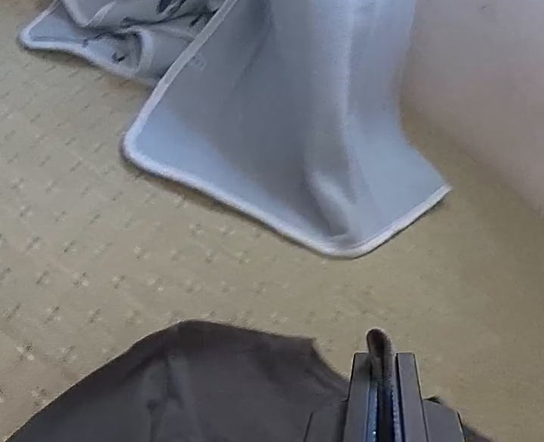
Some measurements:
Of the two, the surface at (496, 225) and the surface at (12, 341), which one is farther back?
The surface at (496, 225) is the more distant one.
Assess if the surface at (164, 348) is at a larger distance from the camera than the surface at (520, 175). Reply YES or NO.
NO
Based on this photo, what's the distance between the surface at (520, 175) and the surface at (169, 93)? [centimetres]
Around 88.1 centimeters, point to point.
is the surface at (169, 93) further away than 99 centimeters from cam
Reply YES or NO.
NO
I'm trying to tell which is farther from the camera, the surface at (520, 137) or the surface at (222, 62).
It would be the surface at (520, 137).
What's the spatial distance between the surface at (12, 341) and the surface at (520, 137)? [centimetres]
Roughly 110.3 centimeters.
